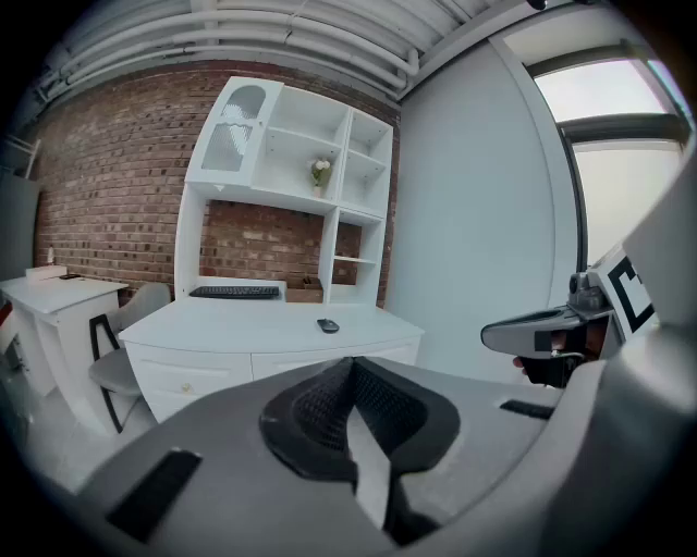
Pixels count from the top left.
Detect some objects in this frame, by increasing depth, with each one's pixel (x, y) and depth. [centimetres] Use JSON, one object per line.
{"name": "black computer mouse", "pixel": [328, 325], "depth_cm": 52.2}
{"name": "black keyboard", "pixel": [204, 292], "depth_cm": 65.0}
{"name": "brown wooden box", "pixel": [307, 289], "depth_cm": 83.3}

